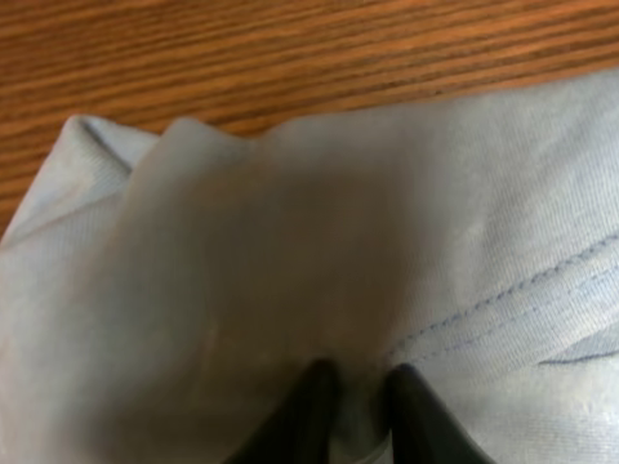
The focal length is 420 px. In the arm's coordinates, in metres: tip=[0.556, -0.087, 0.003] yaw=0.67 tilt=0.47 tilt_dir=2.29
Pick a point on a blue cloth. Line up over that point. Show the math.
Blue cloth: pixel (468, 193)
Where the gripper would land: (362, 381)
Gap right in the image ≈ 0.023 m
Gap up in the image ≈ 0.043 m
Image right, in the arm's axes = (cos(yaw), sin(yaw)) = (cos(0.67), sin(0.67)) = (0.784, 0.621)
Image up, in the arm's axes = (-sin(yaw), cos(yaw)) = (-0.621, 0.784)
Move = gap right · image right + gap up · image up = 0.023 · (0.784, 0.621) + 0.043 · (-0.621, 0.784) = (-0.009, 0.048) m
Goal = tip + move = (0.556, -0.087) + (-0.009, 0.048) = (0.547, -0.039) m
Distance to move = √((-0.009)² + 0.048²) = 0.049 m
Lined up before the move (within 0.02 m)? 0.049 ≥ 0.02, so no
